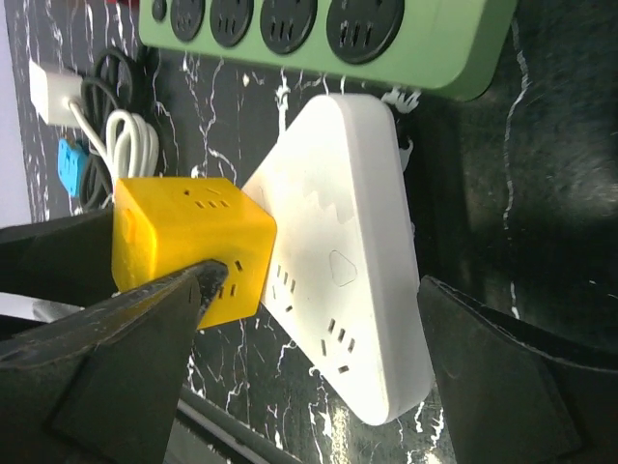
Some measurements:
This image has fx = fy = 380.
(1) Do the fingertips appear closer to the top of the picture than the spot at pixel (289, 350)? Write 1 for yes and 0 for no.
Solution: 1.
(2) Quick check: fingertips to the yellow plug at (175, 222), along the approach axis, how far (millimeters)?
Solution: 24mm along the approach axis.
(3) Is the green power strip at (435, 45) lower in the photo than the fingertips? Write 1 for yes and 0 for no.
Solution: 0.
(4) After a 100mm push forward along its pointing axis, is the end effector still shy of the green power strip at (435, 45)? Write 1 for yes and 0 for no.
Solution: 0
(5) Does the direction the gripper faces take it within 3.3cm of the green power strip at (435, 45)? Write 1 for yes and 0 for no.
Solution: 0
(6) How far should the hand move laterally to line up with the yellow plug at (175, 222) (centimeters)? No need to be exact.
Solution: 6cm left, roughly.
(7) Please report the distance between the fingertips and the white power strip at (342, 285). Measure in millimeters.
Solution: My estimate: 14mm.
